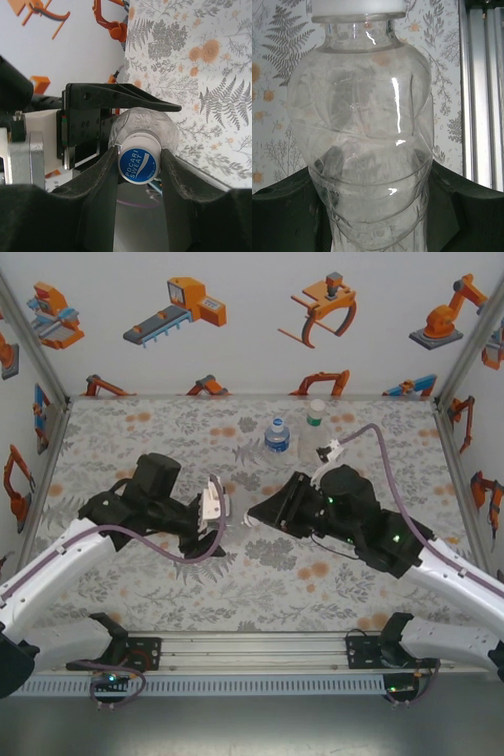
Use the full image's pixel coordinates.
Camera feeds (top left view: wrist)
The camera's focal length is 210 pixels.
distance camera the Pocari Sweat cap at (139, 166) 0.105 m
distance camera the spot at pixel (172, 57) 0.514 m
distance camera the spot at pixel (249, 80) 0.346 m
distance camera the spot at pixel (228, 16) 0.373 m
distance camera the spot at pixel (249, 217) 0.031 m
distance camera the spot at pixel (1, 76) 0.211 m
